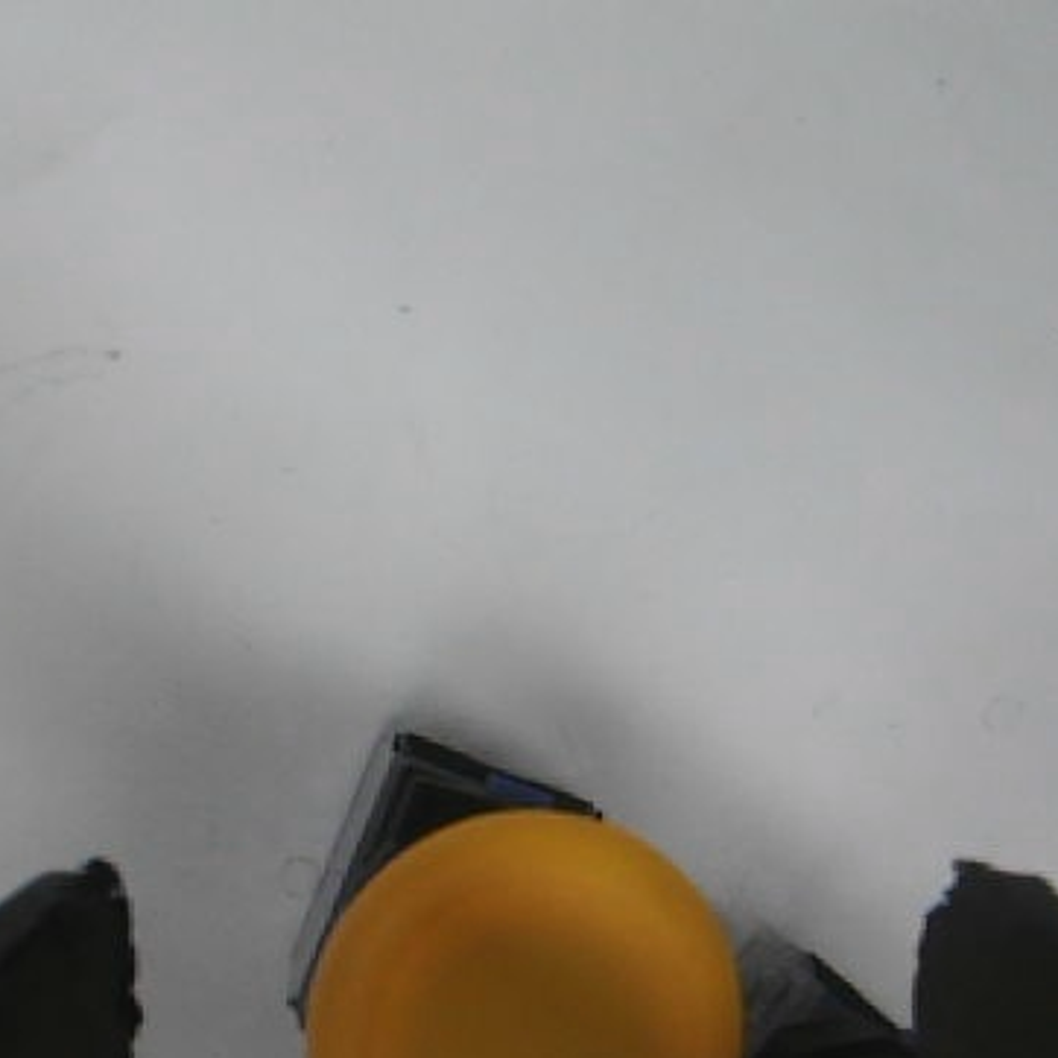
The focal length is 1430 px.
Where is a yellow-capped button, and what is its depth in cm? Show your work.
Location: (521, 1030)
Opposite edges: (308, 1034), (740, 1034)
Size in pixels = 740 - 308 = 432 px
True size: about 3.8 cm
Distance from the camera = focal length * true size / size in pixels = 1430 * 3.8 / 432 = 12.6 cm
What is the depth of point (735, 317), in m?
0.207
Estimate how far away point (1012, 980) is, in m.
0.106
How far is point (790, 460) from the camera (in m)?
0.208
